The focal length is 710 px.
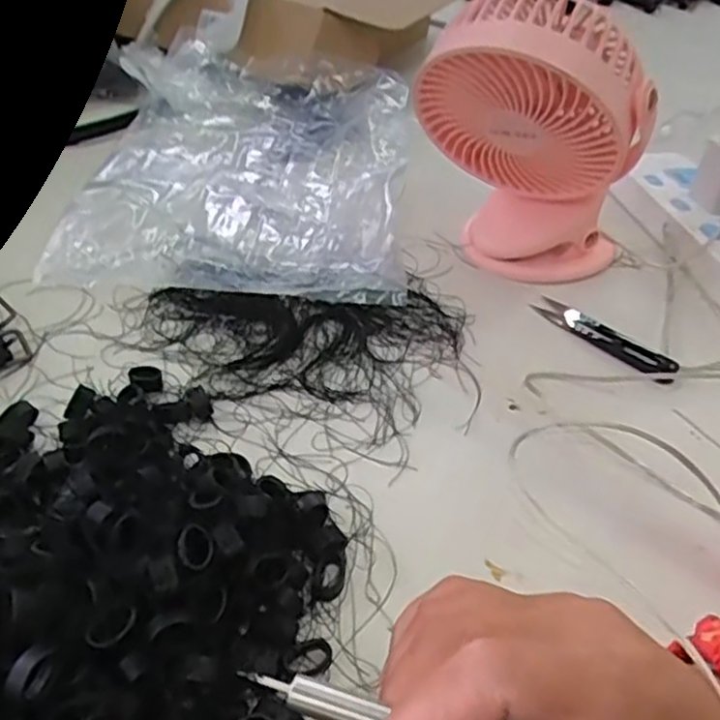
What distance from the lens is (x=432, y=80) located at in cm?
43.2

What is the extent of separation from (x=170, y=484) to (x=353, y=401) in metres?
0.121

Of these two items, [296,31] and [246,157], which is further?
[296,31]

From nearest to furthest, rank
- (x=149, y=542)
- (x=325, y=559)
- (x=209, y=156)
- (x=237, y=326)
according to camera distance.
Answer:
1. (x=149, y=542)
2. (x=325, y=559)
3. (x=237, y=326)
4. (x=209, y=156)

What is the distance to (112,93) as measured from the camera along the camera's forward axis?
0.651 m

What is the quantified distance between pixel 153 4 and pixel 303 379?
19.28 inches

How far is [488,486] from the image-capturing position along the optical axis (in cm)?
37.1

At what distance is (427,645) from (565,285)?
344mm

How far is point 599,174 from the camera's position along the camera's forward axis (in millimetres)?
450

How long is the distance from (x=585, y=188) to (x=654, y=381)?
135 millimetres

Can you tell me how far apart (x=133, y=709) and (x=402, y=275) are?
32.0 cm

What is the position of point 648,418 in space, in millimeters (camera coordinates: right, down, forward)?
(167, 34, 412)

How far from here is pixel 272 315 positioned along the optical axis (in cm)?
44.9

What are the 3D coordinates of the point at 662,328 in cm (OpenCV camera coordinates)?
(20.0, -2.1, 47.0)

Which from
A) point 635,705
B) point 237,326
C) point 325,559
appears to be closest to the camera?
point 635,705

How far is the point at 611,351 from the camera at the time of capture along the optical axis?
450mm

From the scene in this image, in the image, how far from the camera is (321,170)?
0.586 metres

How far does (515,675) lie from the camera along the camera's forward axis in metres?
0.179

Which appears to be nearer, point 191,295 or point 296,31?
point 191,295

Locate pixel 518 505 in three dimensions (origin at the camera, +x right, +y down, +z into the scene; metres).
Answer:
(0.081, 0.075, 0.365)

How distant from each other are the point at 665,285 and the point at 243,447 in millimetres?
321

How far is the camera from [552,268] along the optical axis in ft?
1.674

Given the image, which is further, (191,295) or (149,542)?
(191,295)
